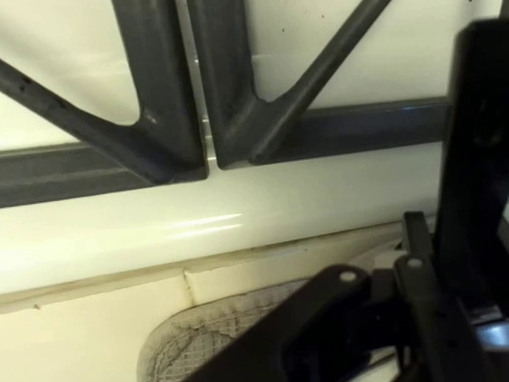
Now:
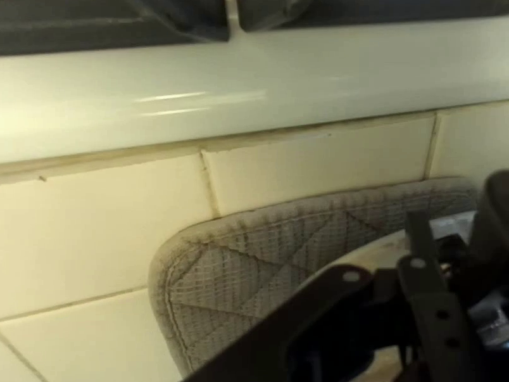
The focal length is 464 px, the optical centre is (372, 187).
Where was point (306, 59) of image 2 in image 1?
[279, 187]
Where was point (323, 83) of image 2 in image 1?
[297, 206]
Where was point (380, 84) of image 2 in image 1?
[351, 202]
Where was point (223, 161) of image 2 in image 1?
[206, 277]
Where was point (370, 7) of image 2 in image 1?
[335, 141]
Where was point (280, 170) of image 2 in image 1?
[260, 284]
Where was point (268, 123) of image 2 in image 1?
[247, 243]
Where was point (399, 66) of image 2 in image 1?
[368, 186]
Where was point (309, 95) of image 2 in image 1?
[285, 217]
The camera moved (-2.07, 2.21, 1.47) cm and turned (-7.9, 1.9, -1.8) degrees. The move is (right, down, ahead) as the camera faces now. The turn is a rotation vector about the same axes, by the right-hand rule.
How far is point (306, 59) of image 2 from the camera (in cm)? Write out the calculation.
Same point in image 1: (279, 187)
Lens distortion: small
Corrected for the turn = (279, 187) rotated by (7.9, -1.9, 1.8) degrees = (263, 119)
Shift in y = 119 - 59 = 60 px
Pixels from centre = 119 - 187 = -68 px
Depth = (focal length · move down - pixels from centre · move ahead) / shift = (464 · 2.21 - (-68) · 1.47) / 60 = (1025.44 - (-99.96)) / 60 = 1125.4 / 60 = 18.8 cm
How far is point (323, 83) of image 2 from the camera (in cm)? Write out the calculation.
Same point in image 1: (297, 206)
Lens distortion: small
Corrected for the turn = (297, 206) rotated by (7.9, -1.9, 1.8) degrees = (281, 139)
Shift in y = 139 - 83 = 56 px
Pixels from centre = 139 - 187 = -48 px
Depth = (focal length · move down - pixels from centre · move ahead) / shift = (464 · 2.21 - (-48) · 1.47) / 56 = (1025.44 - (-70.56)) / 56 = 1096 / 56 = 19.6 cm
